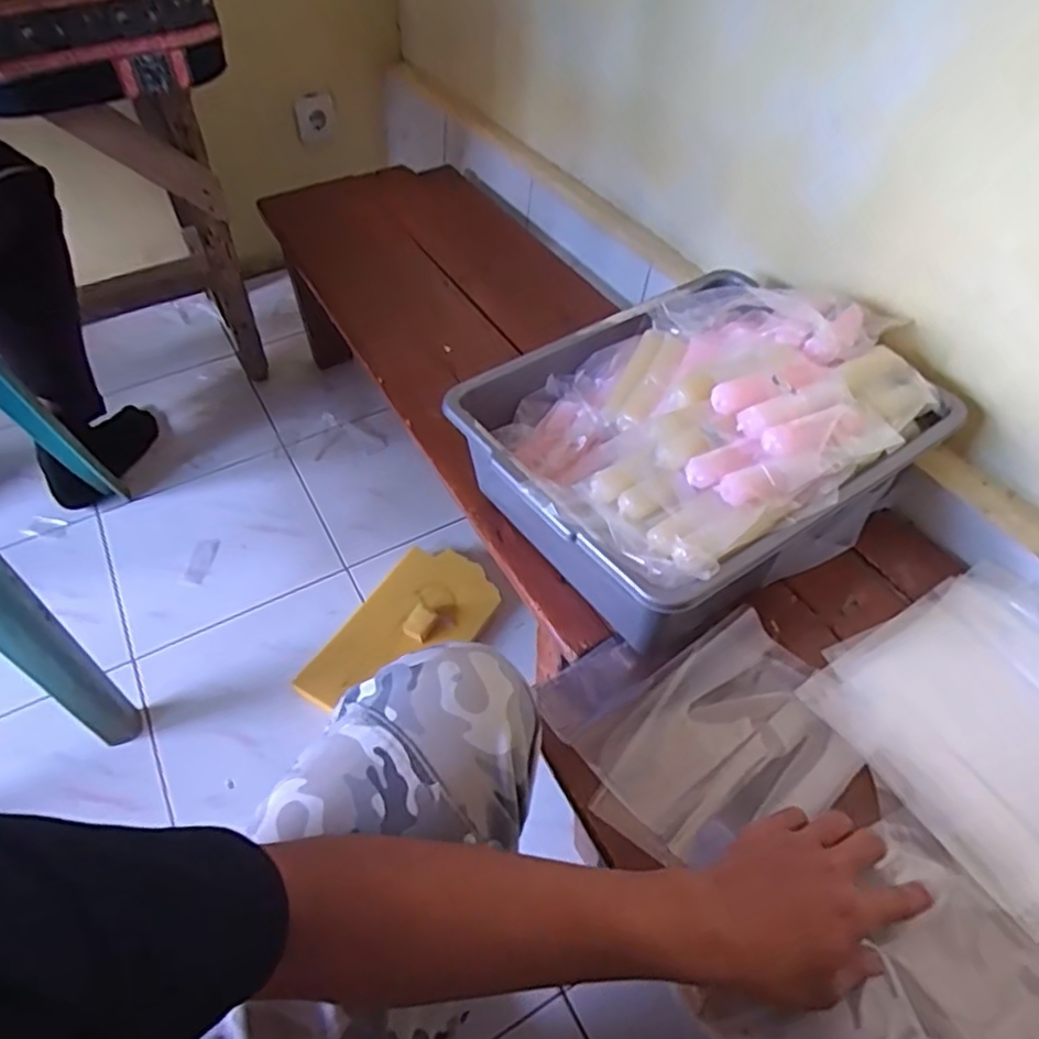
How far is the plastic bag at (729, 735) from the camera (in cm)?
56.2
